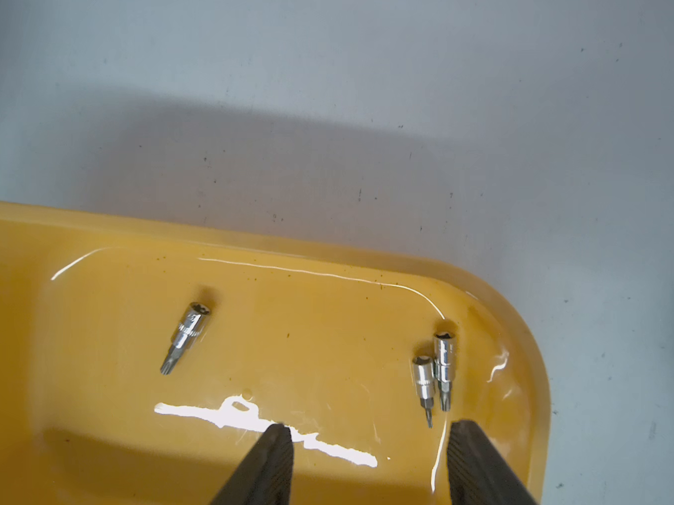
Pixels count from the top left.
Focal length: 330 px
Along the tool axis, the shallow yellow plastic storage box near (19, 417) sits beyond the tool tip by 5.4 centimeters.
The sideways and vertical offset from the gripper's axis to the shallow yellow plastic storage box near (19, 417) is 17.3 centimeters left and 6.8 centimeters down.
